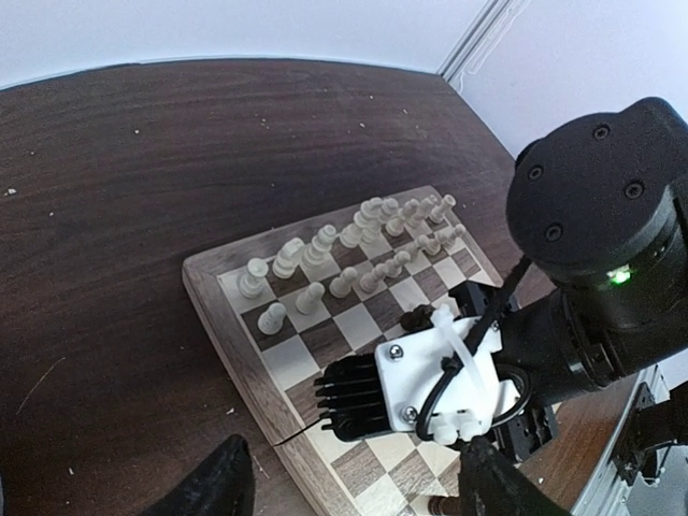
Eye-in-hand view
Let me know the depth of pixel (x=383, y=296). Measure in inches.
Close to 11.7 inches.
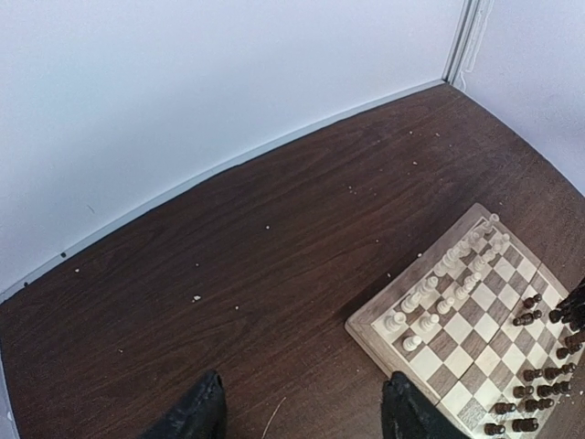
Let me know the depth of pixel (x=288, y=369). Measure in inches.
Close to 12.9 inches.
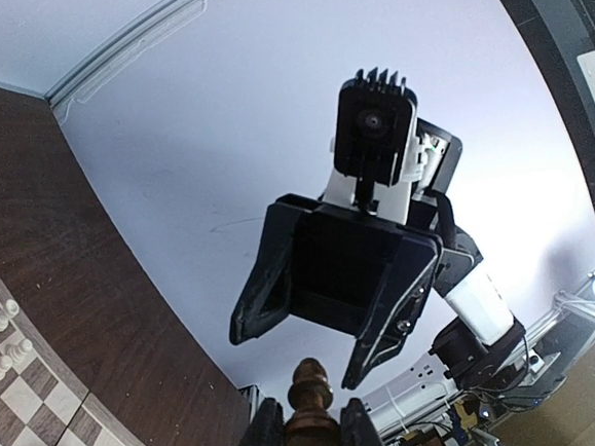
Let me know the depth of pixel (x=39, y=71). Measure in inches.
Close to 18.1 inches.
